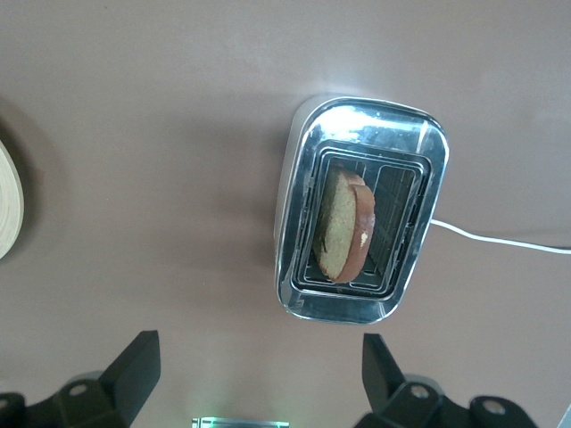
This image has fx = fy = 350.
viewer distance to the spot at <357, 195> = 31.1 cm
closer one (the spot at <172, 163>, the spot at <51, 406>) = the spot at <51, 406>
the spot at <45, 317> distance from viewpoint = 59.4 cm
